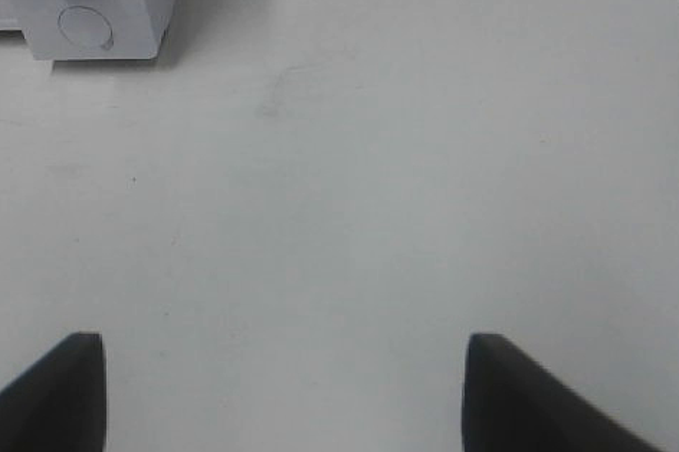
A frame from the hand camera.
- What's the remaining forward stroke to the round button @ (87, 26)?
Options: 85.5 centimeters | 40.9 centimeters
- 40.9 centimeters
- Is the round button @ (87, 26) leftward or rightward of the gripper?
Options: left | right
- left
